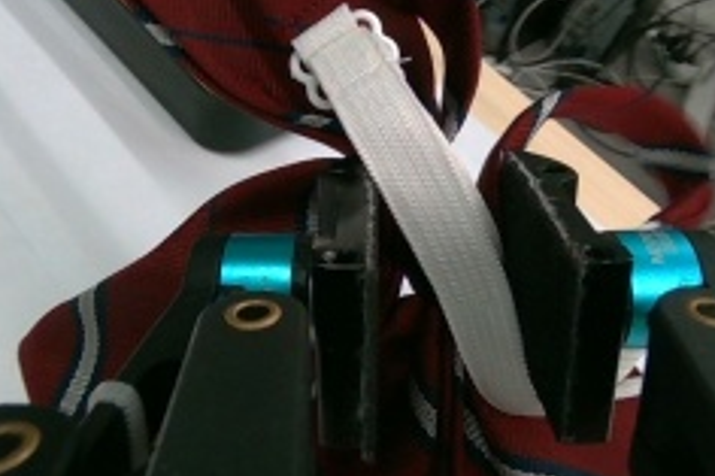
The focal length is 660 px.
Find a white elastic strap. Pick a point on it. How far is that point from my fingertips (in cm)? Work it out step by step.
Where the fingertips would meet: pixel (424, 222), depth ≈ 11.2 cm
White elastic strap: pixel (401, 147), depth ≈ 9.5 cm
Forward = object depth - fingertip depth = 9.5 - 11.2 = -1.7 cm
Right of the fingertips ≈ -0.5 cm
Down from the fingertips ≈ -1.2 cm
Straight-line distance = √(forward² + right² + down²) = √((-1.7)² + (-0.5)² + (-1.2)²) = 2.1 cm
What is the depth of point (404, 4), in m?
0.114
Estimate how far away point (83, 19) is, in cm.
29.7
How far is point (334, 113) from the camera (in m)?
0.099
